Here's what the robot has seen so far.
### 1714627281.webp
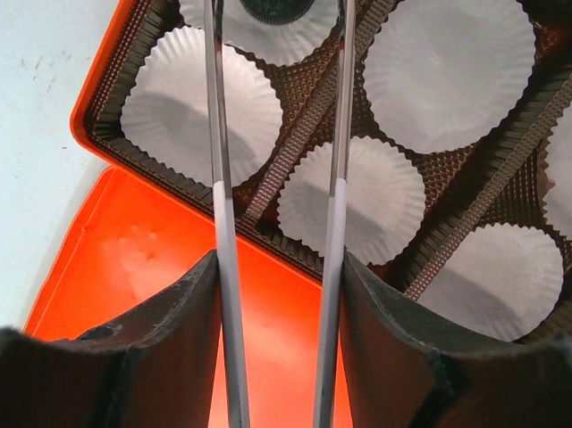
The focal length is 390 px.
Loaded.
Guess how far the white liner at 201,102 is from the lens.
Somewhere near 9.6 inches.
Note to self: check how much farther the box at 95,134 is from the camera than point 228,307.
That's about 3.2 inches.
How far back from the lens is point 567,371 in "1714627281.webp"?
It's roughly 1.3 inches from the lens.
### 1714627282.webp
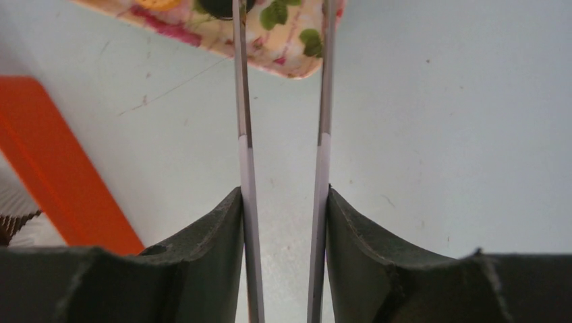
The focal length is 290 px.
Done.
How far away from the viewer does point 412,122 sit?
Roughly 9.5 inches.
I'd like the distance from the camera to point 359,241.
Around 3.2 inches.
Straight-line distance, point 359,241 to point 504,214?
I get 10.0 inches.
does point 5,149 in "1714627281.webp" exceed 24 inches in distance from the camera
no
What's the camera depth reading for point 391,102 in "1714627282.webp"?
Roughly 9.3 inches.
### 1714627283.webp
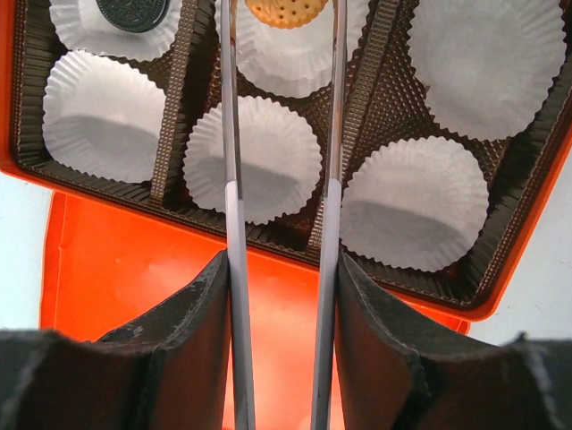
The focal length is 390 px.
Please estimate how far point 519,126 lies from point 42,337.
Just about 9.8 inches.
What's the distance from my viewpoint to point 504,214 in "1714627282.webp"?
About 10.4 inches.
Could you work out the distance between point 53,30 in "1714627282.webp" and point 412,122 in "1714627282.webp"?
11.5 inches
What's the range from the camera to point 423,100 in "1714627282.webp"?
Approximately 9.3 inches.
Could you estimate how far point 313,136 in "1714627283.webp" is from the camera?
9.5 inches or so.
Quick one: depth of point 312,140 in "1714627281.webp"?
It's roughly 8.9 inches from the lens.
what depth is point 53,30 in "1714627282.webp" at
About 8.8 inches.
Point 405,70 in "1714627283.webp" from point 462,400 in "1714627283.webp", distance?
Straight line: 8.2 inches.
